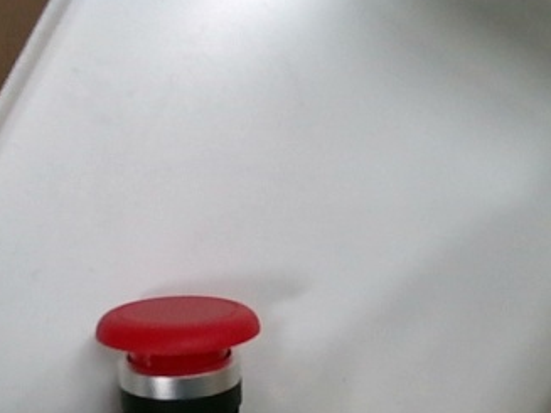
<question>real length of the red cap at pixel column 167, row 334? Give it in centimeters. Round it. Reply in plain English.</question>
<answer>The maximum extent of the red cap at pixel column 167, row 334 is roughly 4 centimeters.</answer>
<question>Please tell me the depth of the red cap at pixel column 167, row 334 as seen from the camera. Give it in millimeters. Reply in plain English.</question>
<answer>From the lens, the red cap at pixel column 167, row 334 is about 148 millimeters away.</answer>
